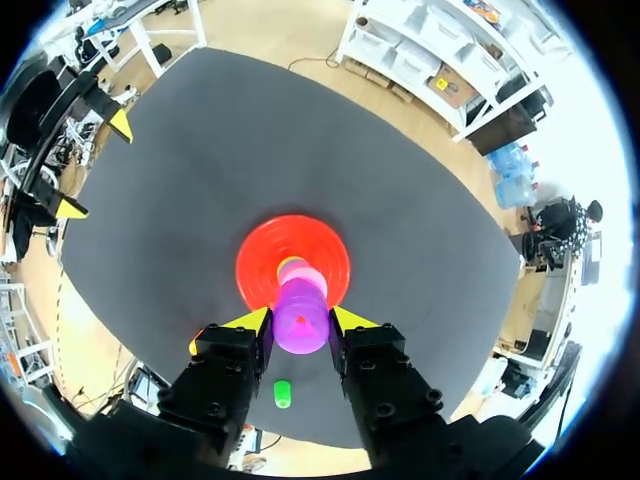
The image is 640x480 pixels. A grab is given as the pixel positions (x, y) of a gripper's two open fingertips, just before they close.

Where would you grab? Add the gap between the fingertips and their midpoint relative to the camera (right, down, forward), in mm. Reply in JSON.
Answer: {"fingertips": [[268, 391], [297, 393]], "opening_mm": 48, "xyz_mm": [-42, 263, 276]}

